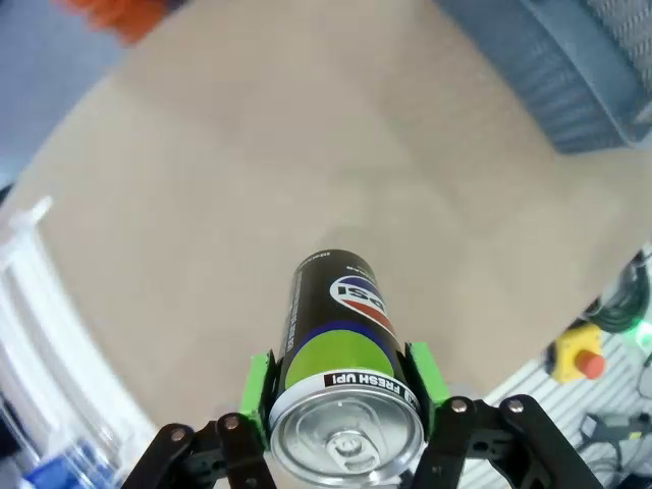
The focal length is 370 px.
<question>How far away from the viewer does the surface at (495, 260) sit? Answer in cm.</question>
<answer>36.9 centimetres</answer>
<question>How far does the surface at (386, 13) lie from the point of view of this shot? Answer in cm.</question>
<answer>35.3 centimetres</answer>
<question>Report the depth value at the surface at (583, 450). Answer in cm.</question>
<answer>52.7 centimetres</answer>
